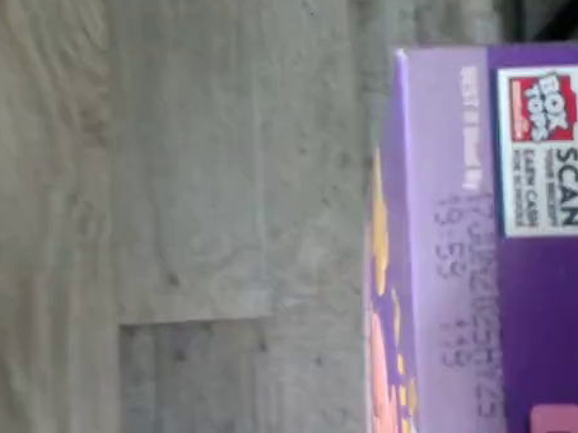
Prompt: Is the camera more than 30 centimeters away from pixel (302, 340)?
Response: Yes

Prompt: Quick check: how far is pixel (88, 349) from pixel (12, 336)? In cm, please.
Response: ~4.3 centimeters

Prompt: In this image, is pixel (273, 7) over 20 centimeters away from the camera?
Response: Yes

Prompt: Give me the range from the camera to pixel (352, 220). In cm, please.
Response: ~43.8 centimeters

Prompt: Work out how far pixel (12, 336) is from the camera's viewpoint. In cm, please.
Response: ~44.2 centimeters

